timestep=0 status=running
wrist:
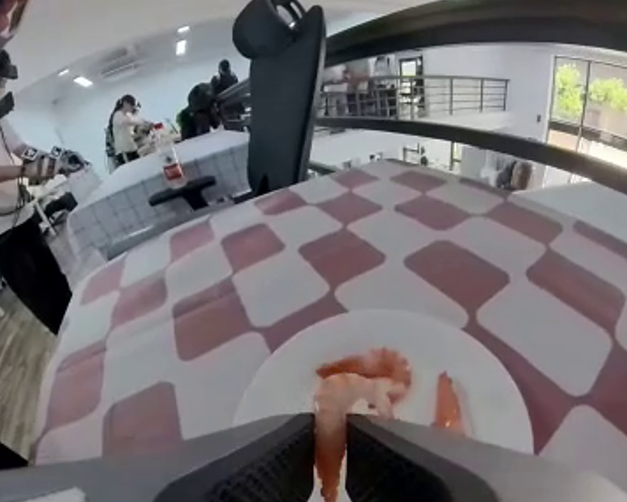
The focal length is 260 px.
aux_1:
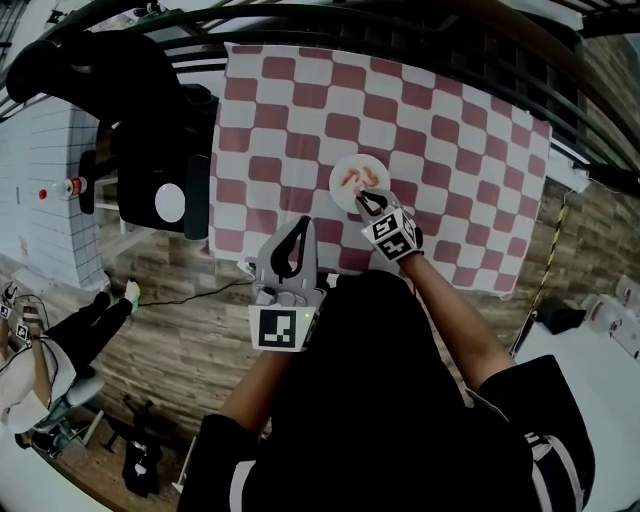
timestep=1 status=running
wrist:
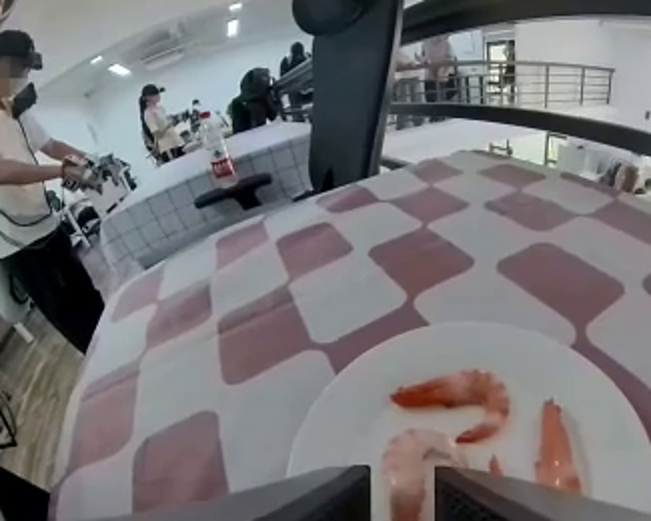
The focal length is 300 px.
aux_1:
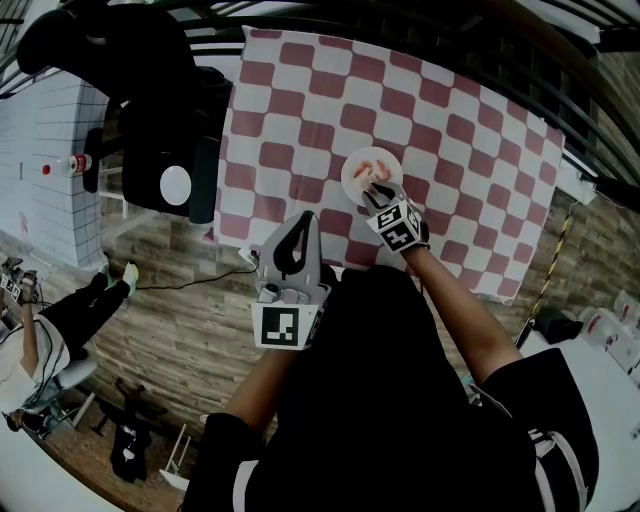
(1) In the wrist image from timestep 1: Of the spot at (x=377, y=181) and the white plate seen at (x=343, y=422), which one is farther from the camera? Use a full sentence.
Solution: Of the two, the white plate seen at (x=343, y=422) and the spot at (x=377, y=181), the farther is the spot at (x=377, y=181).
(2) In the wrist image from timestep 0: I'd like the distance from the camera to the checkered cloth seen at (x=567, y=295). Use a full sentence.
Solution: Judging by eye, the checkered cloth seen at (x=567, y=295) is 6.2 inches from the camera.
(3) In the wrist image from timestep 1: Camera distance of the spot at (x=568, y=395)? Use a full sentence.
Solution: The spot at (x=568, y=395) has a depth from the camera of 3.8 inches.
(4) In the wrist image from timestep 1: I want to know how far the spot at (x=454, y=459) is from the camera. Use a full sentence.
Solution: From where the picture was taken, the spot at (x=454, y=459) is about 3.9 inches away.
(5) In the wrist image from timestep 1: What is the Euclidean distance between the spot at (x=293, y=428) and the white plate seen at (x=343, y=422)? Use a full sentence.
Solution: The vector from the spot at (x=293, y=428) to the white plate seen at (x=343, y=422) has a length of 1.2 inches.
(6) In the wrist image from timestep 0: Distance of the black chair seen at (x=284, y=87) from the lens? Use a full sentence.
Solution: The z-distance from the camera to the black chair seen at (x=284, y=87) is 22.1 inches.
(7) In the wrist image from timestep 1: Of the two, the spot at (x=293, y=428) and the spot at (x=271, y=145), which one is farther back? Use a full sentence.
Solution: Of the spot at (x=293, y=428) and the spot at (x=271, y=145), the one farther from the camera is the spot at (x=271, y=145).
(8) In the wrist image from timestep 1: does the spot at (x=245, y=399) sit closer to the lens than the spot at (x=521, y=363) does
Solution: no
